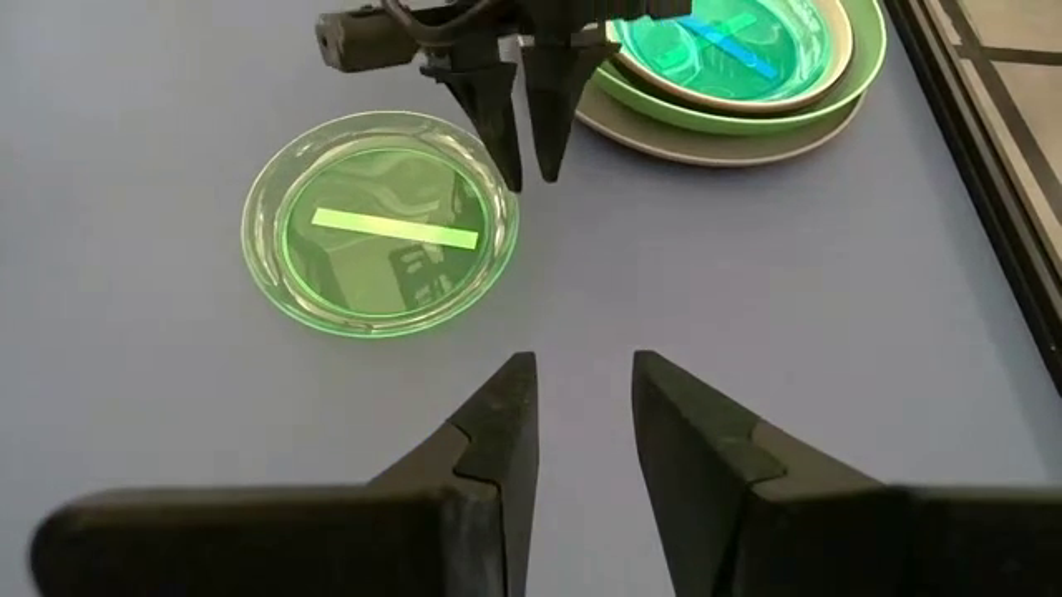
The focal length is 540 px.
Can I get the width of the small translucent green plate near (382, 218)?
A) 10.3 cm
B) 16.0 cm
B
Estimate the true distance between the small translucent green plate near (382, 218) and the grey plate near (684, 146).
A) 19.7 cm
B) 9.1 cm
A
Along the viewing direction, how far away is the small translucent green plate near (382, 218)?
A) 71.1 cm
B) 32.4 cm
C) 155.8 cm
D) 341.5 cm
B
